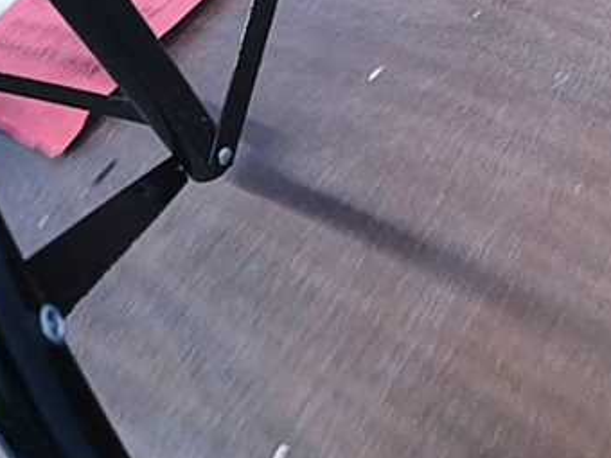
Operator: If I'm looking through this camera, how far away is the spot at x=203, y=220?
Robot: 22.7 cm
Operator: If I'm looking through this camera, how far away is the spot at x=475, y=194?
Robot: 19.6 cm
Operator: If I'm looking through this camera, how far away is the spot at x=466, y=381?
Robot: 16.4 cm
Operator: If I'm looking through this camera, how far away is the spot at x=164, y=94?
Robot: 15.6 cm
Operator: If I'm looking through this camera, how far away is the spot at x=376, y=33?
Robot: 25.3 cm
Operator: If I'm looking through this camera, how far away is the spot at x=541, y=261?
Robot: 17.6 cm
